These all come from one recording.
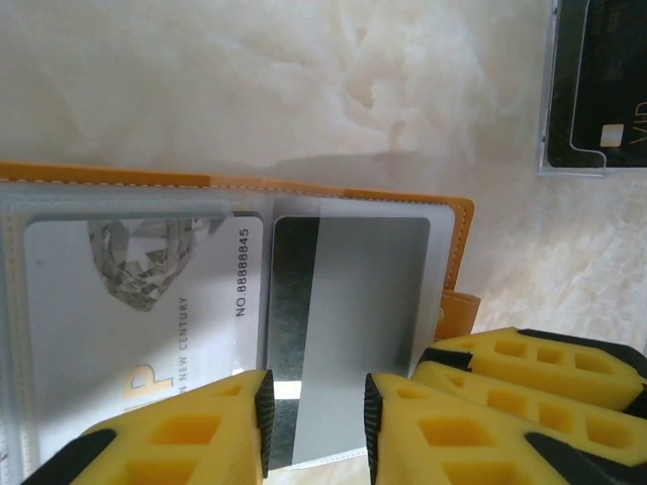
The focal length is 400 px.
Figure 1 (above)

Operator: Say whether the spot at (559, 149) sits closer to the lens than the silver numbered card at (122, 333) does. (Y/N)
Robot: N.
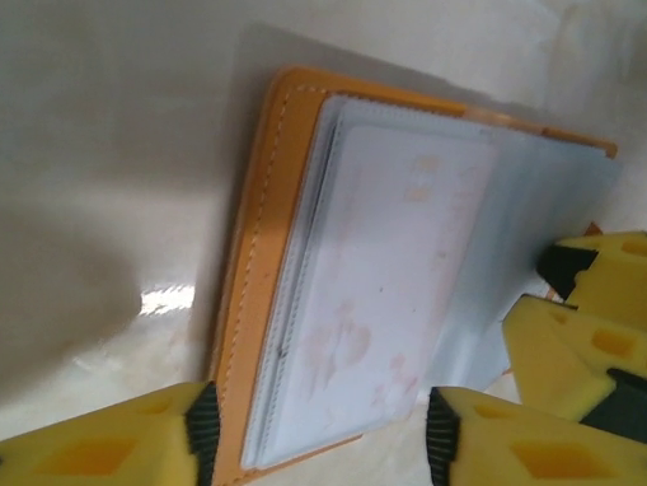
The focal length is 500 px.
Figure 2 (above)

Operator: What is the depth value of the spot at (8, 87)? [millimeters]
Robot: Maybe 72mm.
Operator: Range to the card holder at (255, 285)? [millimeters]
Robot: The depth is 106mm.
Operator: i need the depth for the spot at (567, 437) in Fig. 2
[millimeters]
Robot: Depth: 71mm.
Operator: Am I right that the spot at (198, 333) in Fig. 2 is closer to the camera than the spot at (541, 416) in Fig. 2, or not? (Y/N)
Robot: N.
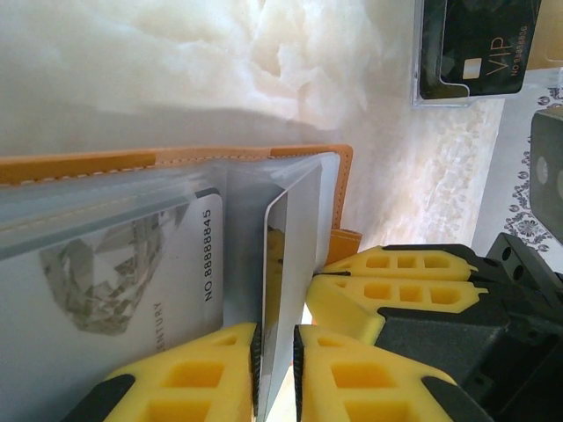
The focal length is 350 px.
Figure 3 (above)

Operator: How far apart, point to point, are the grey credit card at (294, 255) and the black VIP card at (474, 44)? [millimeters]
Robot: It's about 164mm.
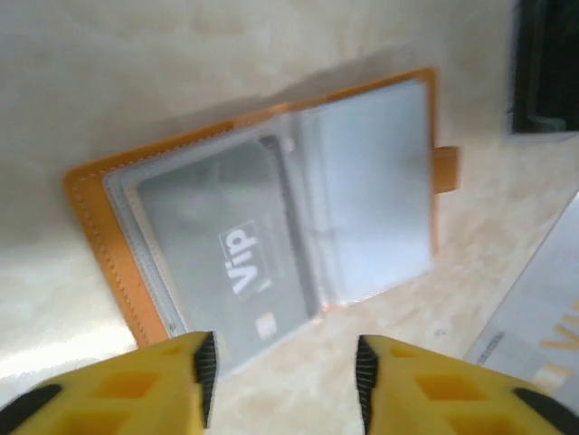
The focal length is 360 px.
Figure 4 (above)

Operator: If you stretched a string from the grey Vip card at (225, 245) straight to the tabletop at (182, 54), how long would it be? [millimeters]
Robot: Roughly 66mm.
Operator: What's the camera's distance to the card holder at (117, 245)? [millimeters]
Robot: Looks like 113mm.
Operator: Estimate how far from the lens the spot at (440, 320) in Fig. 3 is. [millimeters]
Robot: 109mm or so.
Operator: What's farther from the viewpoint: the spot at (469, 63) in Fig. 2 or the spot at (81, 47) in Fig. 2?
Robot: The spot at (469, 63) in Fig. 2 is further away.
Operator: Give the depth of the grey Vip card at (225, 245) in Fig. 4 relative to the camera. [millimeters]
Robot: Looks like 130mm.
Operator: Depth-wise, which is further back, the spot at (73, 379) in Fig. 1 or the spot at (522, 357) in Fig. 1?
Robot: The spot at (522, 357) in Fig. 1, by depth.
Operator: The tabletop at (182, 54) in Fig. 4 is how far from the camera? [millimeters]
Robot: I'd say 117mm.
